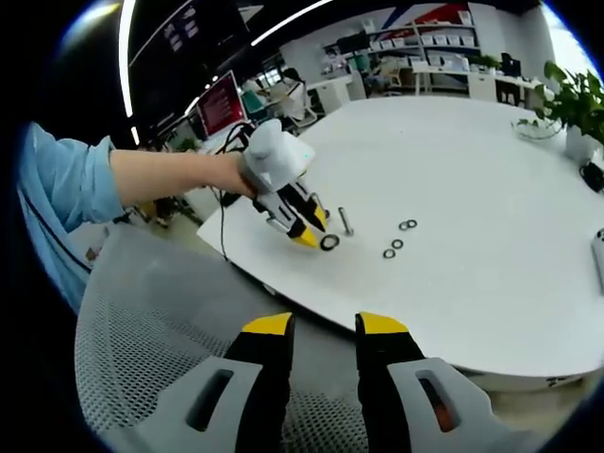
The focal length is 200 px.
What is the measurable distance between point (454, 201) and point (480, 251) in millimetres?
118

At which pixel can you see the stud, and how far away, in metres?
(344, 224), 0.335 metres

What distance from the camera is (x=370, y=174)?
1.484 feet

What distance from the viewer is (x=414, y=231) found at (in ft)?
0.980

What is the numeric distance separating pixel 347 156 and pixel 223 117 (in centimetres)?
61.1

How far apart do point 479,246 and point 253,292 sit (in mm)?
396

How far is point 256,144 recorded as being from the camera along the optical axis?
0.630ft

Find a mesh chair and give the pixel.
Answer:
[171,321]

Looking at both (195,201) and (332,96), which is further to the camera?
(332,96)

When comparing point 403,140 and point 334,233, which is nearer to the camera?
point 334,233

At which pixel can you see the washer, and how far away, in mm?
(329,242), 353 mm

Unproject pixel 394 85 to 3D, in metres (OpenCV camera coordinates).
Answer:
(1.776, -3.148, 3.374)

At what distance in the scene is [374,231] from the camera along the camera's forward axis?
1.088 ft

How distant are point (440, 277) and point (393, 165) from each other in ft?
1.017

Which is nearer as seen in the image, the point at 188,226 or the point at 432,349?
the point at 432,349

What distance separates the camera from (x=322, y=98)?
305.5 centimetres

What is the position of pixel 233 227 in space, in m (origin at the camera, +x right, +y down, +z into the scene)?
(-0.222, 0.004, 0.511)

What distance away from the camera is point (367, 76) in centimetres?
322.0

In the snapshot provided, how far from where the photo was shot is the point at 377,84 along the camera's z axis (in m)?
3.335

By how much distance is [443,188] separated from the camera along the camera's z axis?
1.104 feet
